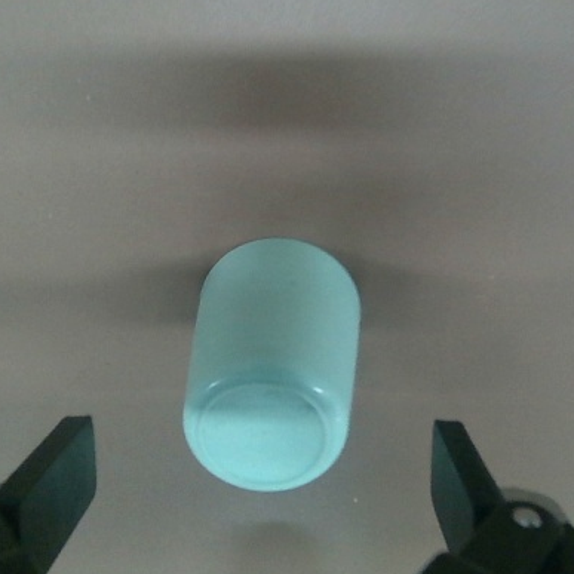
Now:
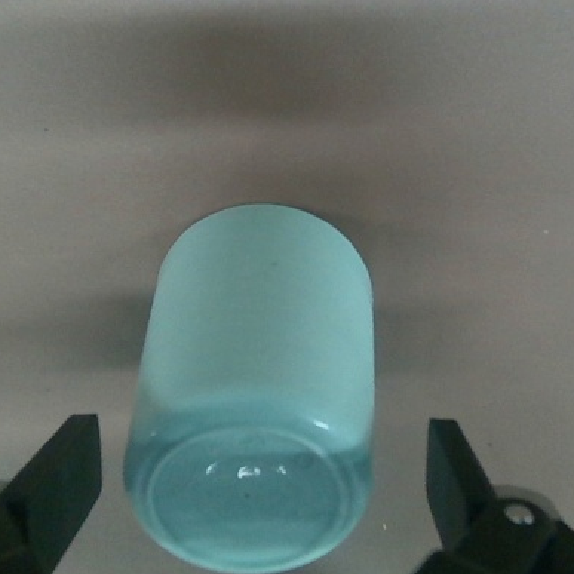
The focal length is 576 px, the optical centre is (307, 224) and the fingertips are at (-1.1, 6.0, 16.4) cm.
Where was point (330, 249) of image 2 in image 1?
[332, 276]
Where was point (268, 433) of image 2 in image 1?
[282, 390]
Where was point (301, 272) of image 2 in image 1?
[310, 290]
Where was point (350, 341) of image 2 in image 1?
[341, 341]
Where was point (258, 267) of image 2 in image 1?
[279, 285]
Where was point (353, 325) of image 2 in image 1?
[344, 330]
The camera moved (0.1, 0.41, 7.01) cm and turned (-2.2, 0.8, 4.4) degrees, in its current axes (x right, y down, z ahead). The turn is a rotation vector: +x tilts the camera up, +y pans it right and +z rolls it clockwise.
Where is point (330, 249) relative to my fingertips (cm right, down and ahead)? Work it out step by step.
In image 1: (332, 276)
Lens distortion: small
With the camera's turn undone = (332, 276) rotated by (2.2, -0.8, -4.4) degrees = (327, 252)
Parallax in x = 327 - 330 = -3 px, too small to triangulate
Estimated depth ~ 17.6 cm
Right of the camera = (x - centre x) * depth / focal length = (330 - 307) * 17.6 / 576 = 0.7 cm
Down from the camera = (y - centre y) * depth / focal length = (249 - 224) * 17.6 / 576 = 0.8 cm
From the fingertips = (right, down, depth) - fingertips = (0.7, 0.8, 17.6) - (-1.1, 6.0, 16.4) = (1.8, -5.2, 1.2) cm
Between the fingers? no
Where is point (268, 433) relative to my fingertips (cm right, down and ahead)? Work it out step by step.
In image 1: (282, 390)
Lens distortion: small
With the camera's turn undone = (282, 390) rotated by (2.2, -0.8, -4.4) degrees = (286, 368)
Parallax in y = 368 - 433 = -65 px
Pixels from centre = 368 - 224 = 144 px
Depth = (focal length * move down - pixels from centre * move ahead) / parallax = (576 * 0.41 - 144 * 7.01) / (-65) = (236.16 - 1009.44) / (-65) = -773.28 / (-65) = 11.9 cm
Right of the camera = (x - centre x) * depth / focal length = (268 - 307) * 11.9 / 576 = -0.8 cm
Down from the camera = (y - centre y) * depth / focal length = (433 - 224) * 11.9 / 576 = 4.3 cm
From the fingertips = (right, down, depth) - fingertips = (-0.8, 4.3, 11.9) - (-1.1, 6.0, 16.4) = (0.3, -1.7, -4.5) cm
Between the fingers? no
